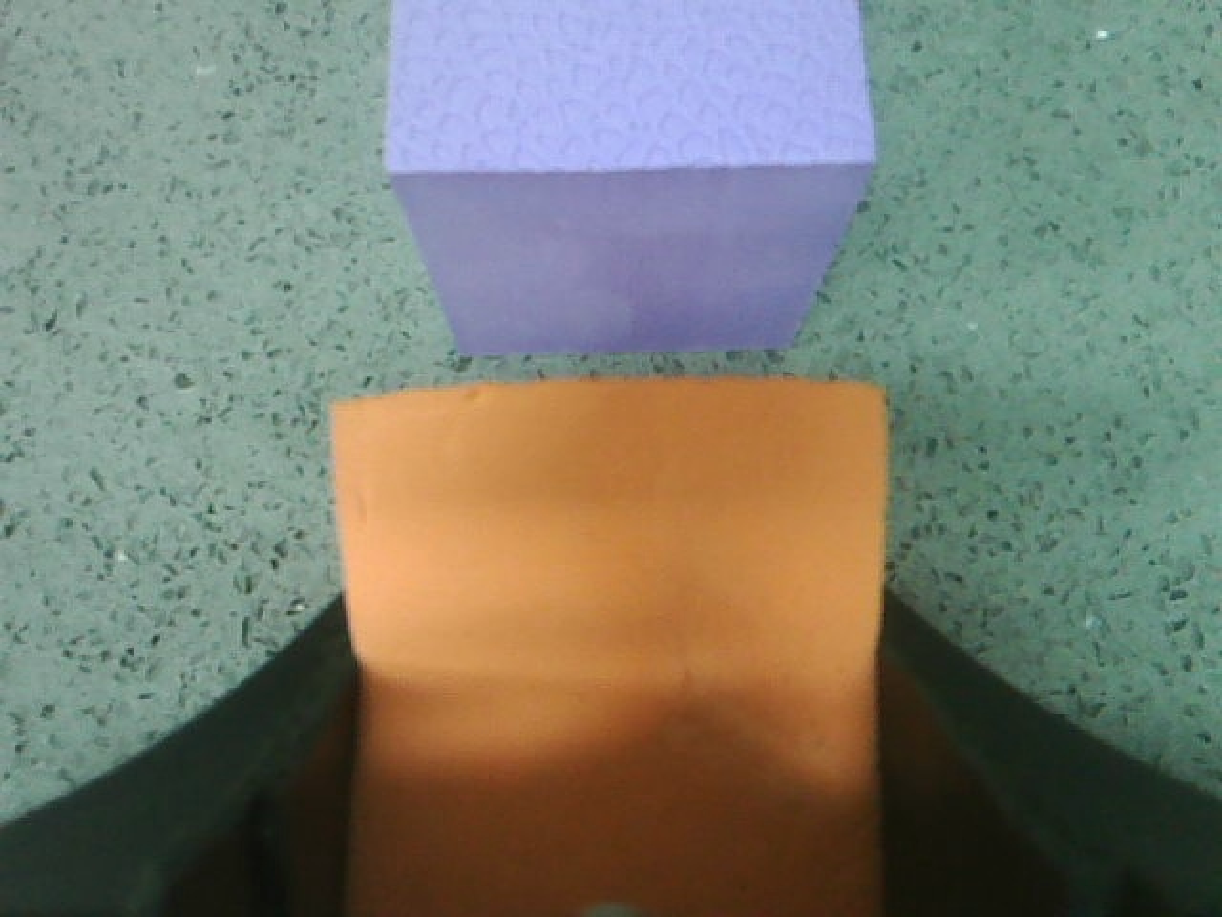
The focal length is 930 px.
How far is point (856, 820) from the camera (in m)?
0.09
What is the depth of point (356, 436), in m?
0.09
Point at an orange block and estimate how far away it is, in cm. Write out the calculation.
Pixel: (617, 581)
Edge pixels: (356, 647), (875, 647)
Size in the image = 875 - 356 = 519 px
True size ~ 5.1 cm
Depth = focal length * true size / size in the image = 930 * 5.1 / 519 = 9.1 cm
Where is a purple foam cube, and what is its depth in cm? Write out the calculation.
Pixel: (625, 172)
Edge pixels: (392, 176), (867, 176)
Size in the image = 867 - 392 = 475 px
True size ~ 5.9 cm
Depth = focal length * true size / size in the image = 930 * 5.9 / 475 = 11.6 cm
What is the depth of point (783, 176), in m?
0.12
